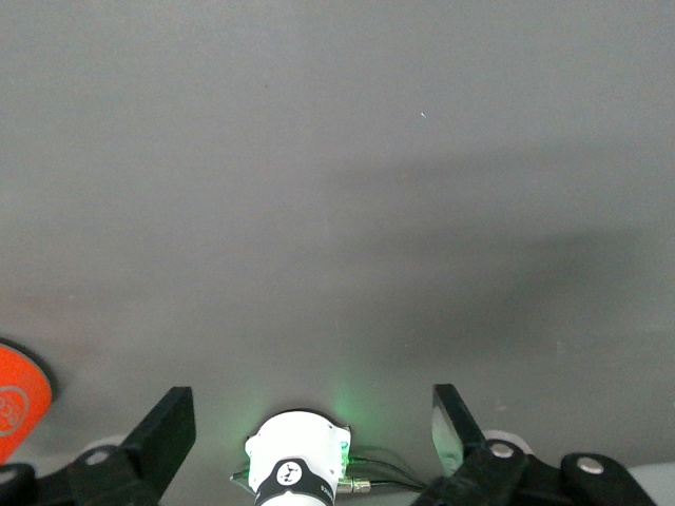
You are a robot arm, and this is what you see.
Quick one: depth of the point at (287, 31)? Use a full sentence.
In this image, the depth of the point at (287, 31) is roughly 45.5 centimetres.

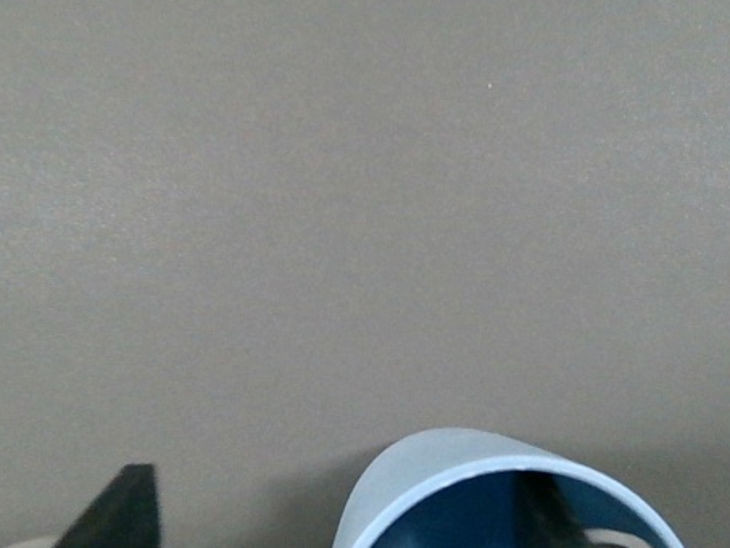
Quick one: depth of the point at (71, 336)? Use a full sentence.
In this image, the depth of the point at (71, 336) is roughly 22.3 centimetres.

